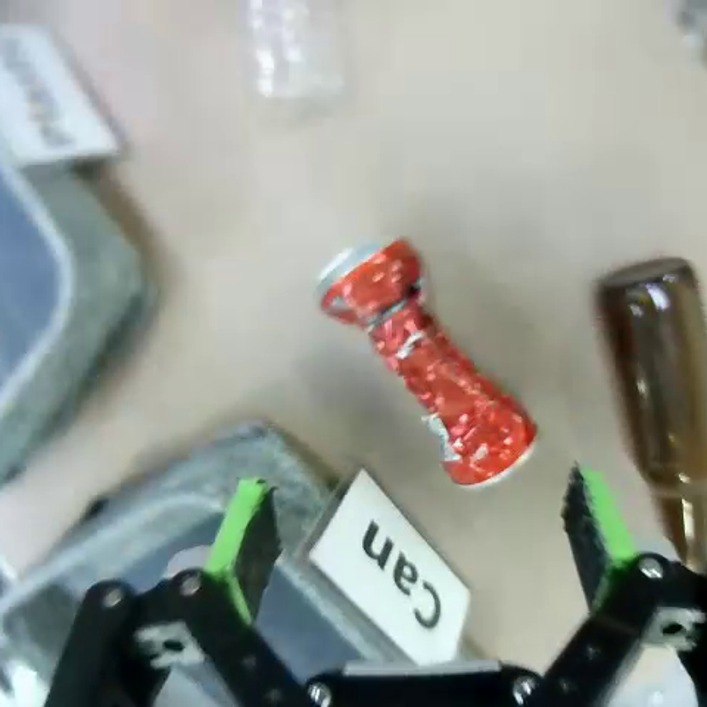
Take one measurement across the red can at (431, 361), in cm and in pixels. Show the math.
Actual span ≈ 13.5 cm
Opposite edges: (346, 251), (515, 469)
Apparent span = √((515 − 346)² + (469 − 251)²) = 276 px
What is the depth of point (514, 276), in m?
0.272
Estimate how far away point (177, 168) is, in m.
0.256
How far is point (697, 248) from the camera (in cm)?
26.8
